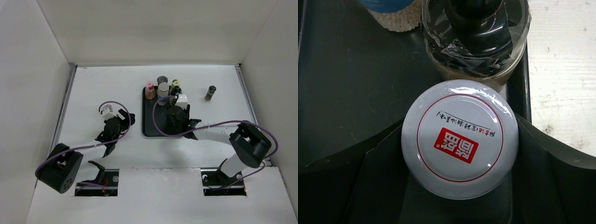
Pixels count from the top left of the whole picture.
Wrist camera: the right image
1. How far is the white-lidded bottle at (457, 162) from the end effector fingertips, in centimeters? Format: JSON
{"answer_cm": 4.4}
